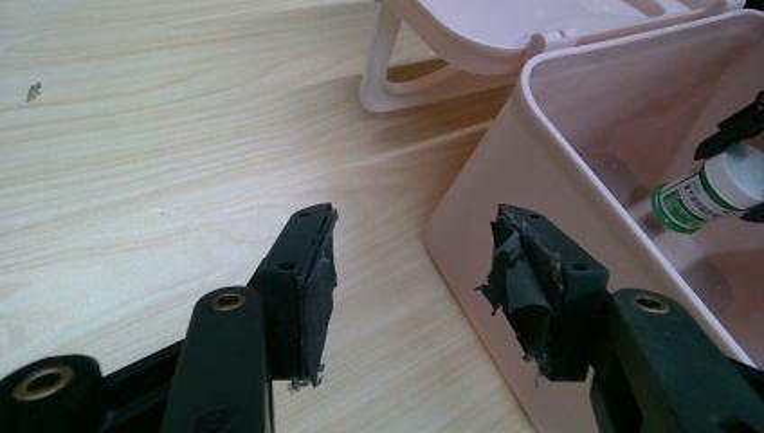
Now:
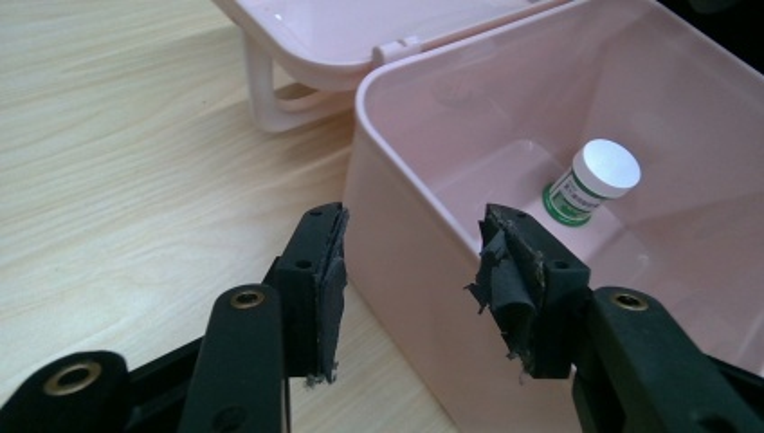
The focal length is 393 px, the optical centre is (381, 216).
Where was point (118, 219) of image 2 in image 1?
[219, 174]
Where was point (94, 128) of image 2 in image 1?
[201, 85]
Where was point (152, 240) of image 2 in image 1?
[250, 199]
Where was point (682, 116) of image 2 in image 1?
out of view
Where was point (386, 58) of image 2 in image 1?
[546, 46]
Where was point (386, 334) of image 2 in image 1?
[468, 325]
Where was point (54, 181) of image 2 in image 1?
[163, 129]
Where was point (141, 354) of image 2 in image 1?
hidden
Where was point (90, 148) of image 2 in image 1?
[197, 103]
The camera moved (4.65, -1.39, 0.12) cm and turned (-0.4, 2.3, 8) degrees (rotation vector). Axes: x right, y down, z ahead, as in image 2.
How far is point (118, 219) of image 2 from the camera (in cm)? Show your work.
In image 1: (219, 174)
Lens distortion: small
Without the rotation = (219, 174) rotated by (0.4, -2.3, -8) degrees = (196, 195)
Parallax in x = 196 - 118 = 78 px
Pixels from centre = 196 - 381 = -185 px
Depth = (focal length * move right - pixels from centre * move ahead) / parallax = (393 * 4.65 - (-185) * 0.12) / 78 = (1827.45 - (-22.2)) / 78 = 1849.65 / 78 = 23.7 cm
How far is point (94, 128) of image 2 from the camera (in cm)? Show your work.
In image 1: (201, 85)
Lens distortion: small
Without the rotation = (201, 85) rotated by (0.4, -2.3, -8) degrees = (164, 107)
Parallax in x = 164 - 94 = 70 px
Pixels from centre = 164 - 381 = -217 px
Depth = (focal length * move right - pixels from centre * move ahead) / parallax = (393 * 4.65 - (-217) * 0.12) / 70 = (1827.45 - (-26.04)) / 70 = 1853.49 / 70 = 26.5 cm
